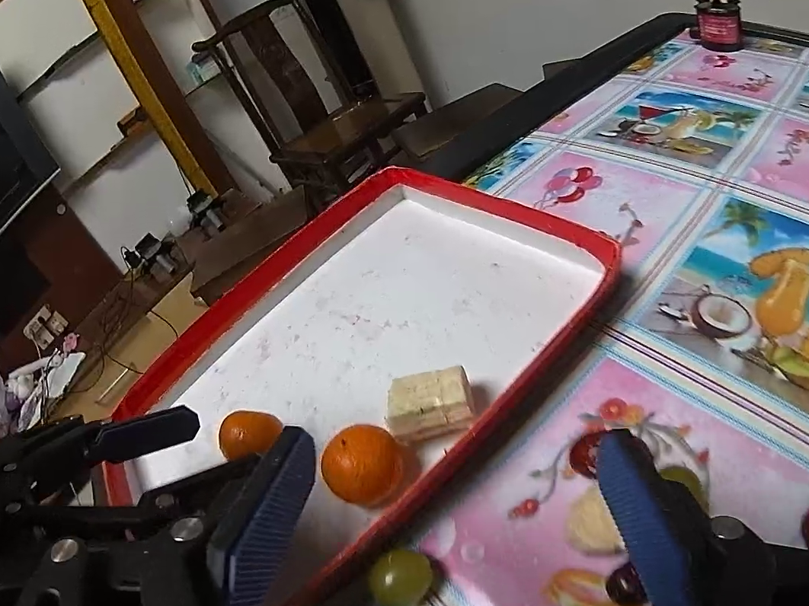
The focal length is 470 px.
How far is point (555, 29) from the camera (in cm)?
138.5
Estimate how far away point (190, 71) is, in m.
1.52
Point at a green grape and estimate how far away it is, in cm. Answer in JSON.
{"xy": [400, 577], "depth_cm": 15.9}
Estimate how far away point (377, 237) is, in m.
0.34
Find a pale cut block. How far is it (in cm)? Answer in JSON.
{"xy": [430, 400], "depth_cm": 19.9}
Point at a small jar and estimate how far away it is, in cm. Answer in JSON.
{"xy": [720, 16], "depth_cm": 40.1}
